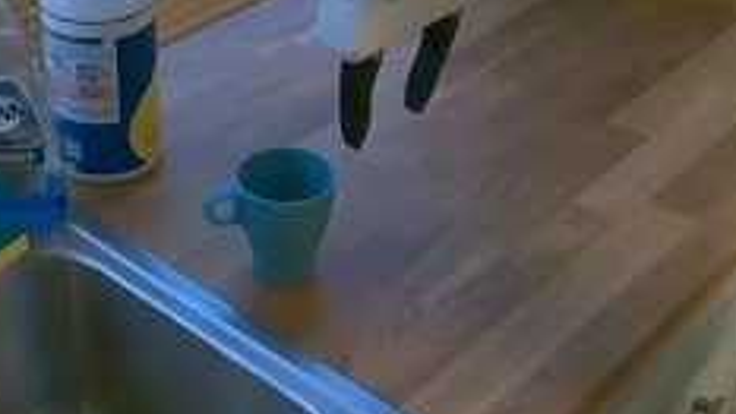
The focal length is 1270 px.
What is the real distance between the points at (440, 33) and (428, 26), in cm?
1.2
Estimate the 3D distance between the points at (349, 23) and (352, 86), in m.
0.086
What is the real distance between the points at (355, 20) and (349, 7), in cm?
1.0
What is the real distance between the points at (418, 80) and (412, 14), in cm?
11.7
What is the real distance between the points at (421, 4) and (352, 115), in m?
0.100
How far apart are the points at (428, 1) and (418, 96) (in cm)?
12.2
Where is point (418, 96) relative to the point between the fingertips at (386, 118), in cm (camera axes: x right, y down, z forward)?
2.9, -1.7, 2.2
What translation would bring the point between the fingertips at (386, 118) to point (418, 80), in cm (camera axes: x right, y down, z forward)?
2.8, -3.0, 1.6
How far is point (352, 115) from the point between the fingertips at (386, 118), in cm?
5.7
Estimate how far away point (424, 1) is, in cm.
92.0
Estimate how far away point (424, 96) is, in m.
1.019
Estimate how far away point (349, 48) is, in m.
0.872
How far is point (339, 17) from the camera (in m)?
0.869
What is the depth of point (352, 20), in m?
0.863
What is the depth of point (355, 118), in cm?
95.5
